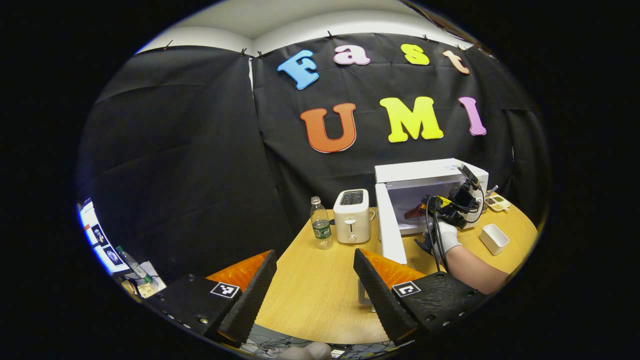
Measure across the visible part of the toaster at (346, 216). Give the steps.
Physical span ≈ 11.2 cm
Edges: (334, 218), (369, 215)
Span in the image = √((369 - 334)² + (218 - 215)²) = 35 px
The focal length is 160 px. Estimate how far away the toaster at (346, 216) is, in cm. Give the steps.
Distance from the camera = focal length · physical span / span in the image = 160 · 11.2 / 35 = 51.2 cm
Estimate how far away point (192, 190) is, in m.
0.548
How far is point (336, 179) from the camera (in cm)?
85.5
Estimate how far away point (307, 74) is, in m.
0.737
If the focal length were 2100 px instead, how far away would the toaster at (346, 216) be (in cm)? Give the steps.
Distance from the camera = focal length · physical span / span in the image = 2100 · 11.2 / 35 = 672.0 cm
